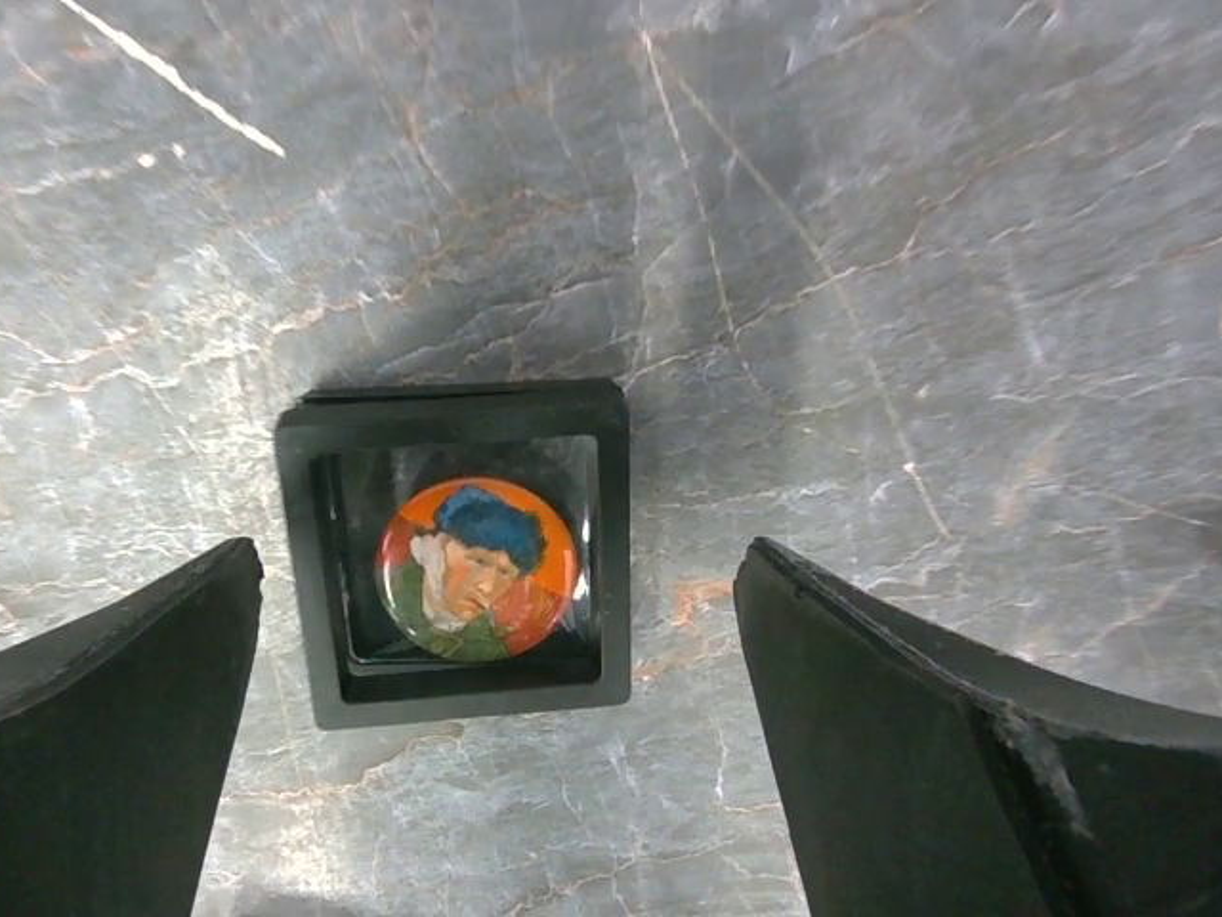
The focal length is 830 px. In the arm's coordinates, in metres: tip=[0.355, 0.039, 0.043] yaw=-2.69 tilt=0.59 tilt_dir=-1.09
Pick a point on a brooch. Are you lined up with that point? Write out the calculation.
Brooch: pixel (478, 568)
Spot straight below the gripper: (501, 505)
Offset right in the picture ≈ -0.006 m
Offset up in the picture ≈ -0.014 m
Picture right, in the arm's axes = (cos(yaw), sin(yaw)) = (cos(-2.69), sin(-2.69)) = (-0.900, -0.436)
Picture up, in the arm's axes = (-sin(yaw), cos(yaw)) = (0.436, -0.900)
Move = offset right · picture right + offset up · picture up = -0.006 · (-0.900, -0.436) + (-0.014) · (0.436, -0.900) = (-0.001, 0.015) m
New position = tip + move = (0.355, 0.039) + (-0.001, 0.015) = (0.354, 0.054) m
Distance to move = √((-0.001)² + 0.015²) = 0.015 m
Lined up (within 0.02 m)? 0.015 < 0.02, so yes
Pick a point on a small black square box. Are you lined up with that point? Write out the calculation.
Small black square box: pixel (302, 574)
Spot straight below the gripper: (501, 505)
Offset right in the picture ≈ -0.041 m
Offset up in the picture ≈ -0.012 m
Picture right, in the arm's axes = (cos(yaw), sin(yaw)) = (cos(-2.69), sin(-2.69)) = (-0.900, -0.436)
Picture up, in the arm's axes = (-sin(yaw), cos(yaw)) = (0.436, -0.900)
Move = offset right · picture right + offset up · picture up = -0.041 · (-0.900, -0.436) + (-0.012) · (0.436, -0.900) = (0.032, 0.029) m
New position = tip + move = (0.355, 0.039) + (0.032, 0.029) = (0.387, 0.068) m
Distance to move = √(0.032² + 0.029²) = 0.043 m
Lined up (within 0.02 m)? 0.043 ≥ 0.02, so no
